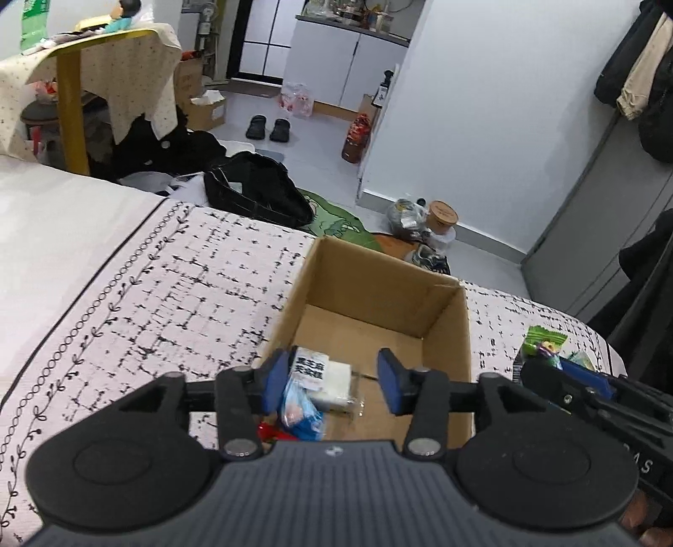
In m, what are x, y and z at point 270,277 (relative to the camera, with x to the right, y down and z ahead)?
(-0.076, -0.003, 0.373)

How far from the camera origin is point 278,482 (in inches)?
1.93

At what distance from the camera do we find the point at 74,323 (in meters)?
0.256

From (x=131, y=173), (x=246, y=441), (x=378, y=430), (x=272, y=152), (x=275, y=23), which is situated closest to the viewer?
(x=246, y=441)

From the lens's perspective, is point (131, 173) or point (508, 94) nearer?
point (508, 94)

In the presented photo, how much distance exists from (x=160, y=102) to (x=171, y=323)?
76.3 centimetres

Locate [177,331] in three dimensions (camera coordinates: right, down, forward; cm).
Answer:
(-16.1, 5.3, 29.3)

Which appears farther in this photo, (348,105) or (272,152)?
(348,105)

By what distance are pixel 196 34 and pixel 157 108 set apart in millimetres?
2080

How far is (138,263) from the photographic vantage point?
1.103 feet

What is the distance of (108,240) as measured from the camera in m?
0.343

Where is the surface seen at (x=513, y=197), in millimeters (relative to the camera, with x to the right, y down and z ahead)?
(831, -381, 1231)

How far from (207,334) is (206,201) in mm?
758

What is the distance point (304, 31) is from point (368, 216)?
1.651m

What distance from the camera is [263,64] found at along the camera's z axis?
2.391m

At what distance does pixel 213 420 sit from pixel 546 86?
1.441 metres

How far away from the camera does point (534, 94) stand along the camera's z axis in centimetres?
88.6

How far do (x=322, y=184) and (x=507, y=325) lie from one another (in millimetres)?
1217

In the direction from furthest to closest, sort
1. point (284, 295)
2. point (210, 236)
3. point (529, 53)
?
point (529, 53) → point (210, 236) → point (284, 295)

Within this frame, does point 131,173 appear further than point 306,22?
No

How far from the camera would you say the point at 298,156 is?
5.226 feet

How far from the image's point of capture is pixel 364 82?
1999 millimetres

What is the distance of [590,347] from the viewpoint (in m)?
0.398
